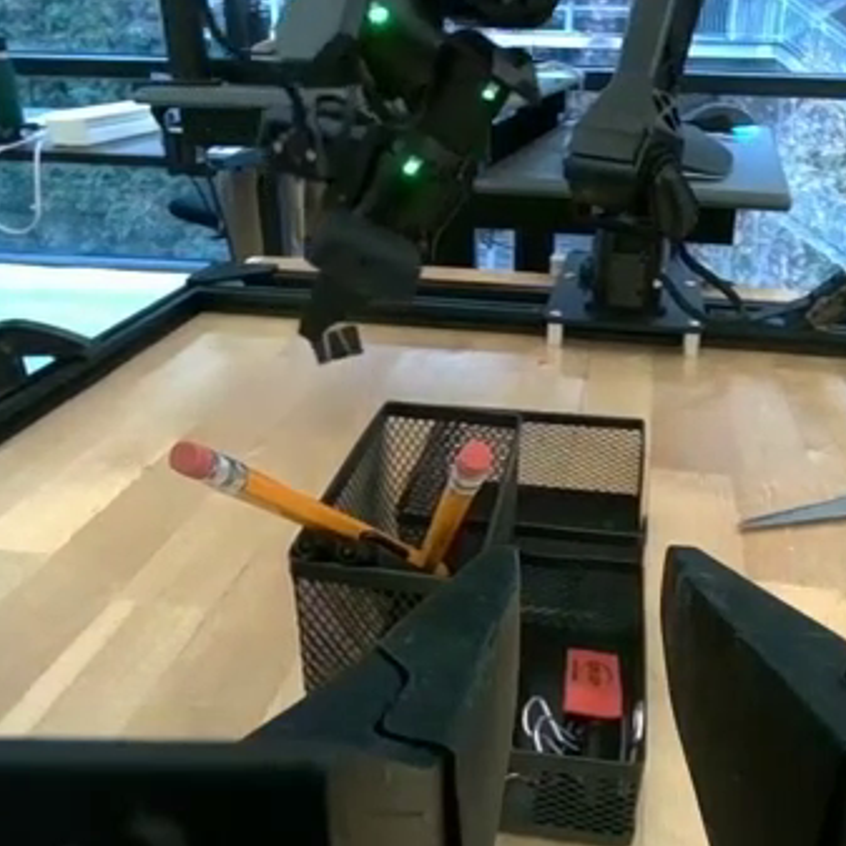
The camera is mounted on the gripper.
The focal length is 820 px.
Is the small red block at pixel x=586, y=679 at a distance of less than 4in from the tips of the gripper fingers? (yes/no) No
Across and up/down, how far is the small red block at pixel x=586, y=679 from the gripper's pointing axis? Right by 0.6in; down by 5.3in
